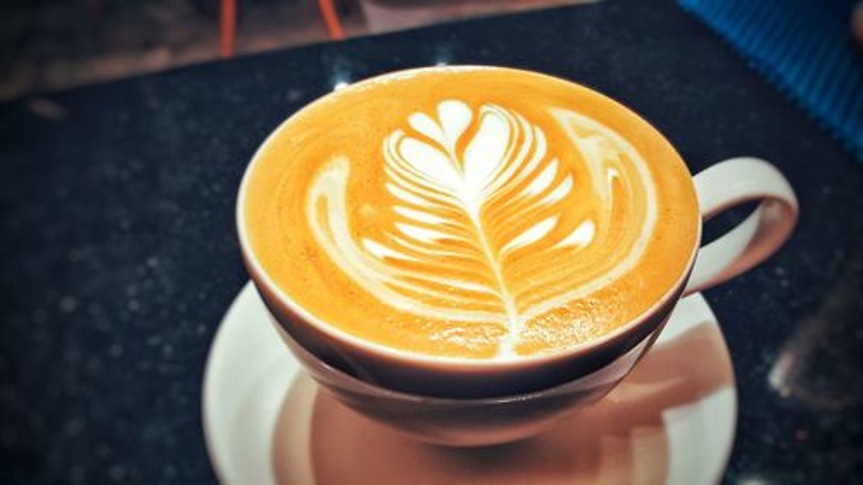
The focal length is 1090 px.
- For a 0.05 m opening, is the white ceramic cup @ (527, 375) narrow enough? Write 1 for yes and 0 for no.
- 0
- Does the cup handle stretch wider than 0.048 m? Write 1 for yes and 0 for no.
- 0
- Which of these is closer to the viewer: the cup handle or the coffee cup @ (532, 306)? Answer in a sentence.
- Between the cup handle and the coffee cup @ (532, 306), the lens is nearest to the coffee cup.
